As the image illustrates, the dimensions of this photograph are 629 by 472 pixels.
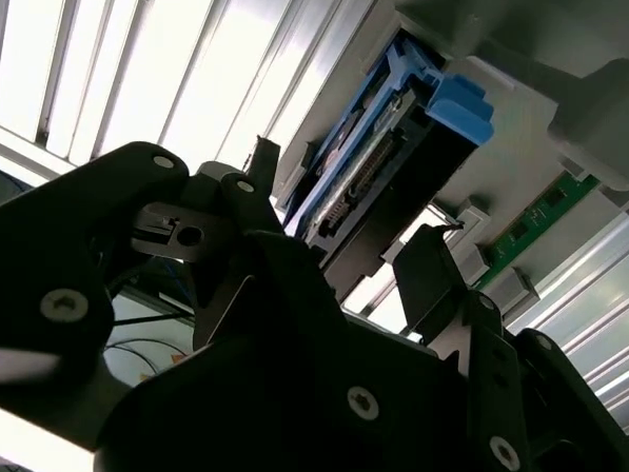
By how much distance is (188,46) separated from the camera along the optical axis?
0.831 feet

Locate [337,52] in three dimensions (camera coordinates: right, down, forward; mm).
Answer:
(14, -110, 246)

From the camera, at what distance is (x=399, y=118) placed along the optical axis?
11.2 centimetres

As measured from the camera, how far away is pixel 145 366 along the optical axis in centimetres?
148.2

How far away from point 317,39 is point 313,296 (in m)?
0.207

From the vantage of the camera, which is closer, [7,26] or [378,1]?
[378,1]

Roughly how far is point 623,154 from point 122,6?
0.869 ft

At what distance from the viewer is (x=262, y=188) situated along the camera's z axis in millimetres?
120

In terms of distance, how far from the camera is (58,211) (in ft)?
0.244

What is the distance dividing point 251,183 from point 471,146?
6.1 centimetres

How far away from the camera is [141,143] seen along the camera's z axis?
4.04 inches

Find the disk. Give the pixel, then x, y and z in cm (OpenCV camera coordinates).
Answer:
(384, 154), at (2.0, -2.3, 11.7)

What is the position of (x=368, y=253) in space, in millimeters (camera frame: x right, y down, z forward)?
(17, 6, 134)

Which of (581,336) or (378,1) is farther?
(581,336)

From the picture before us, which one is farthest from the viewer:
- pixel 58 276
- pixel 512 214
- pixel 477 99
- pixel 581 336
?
pixel 581 336

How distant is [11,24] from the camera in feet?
0.840

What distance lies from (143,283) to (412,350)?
133.8 centimetres

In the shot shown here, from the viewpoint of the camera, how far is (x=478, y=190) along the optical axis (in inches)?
10.81
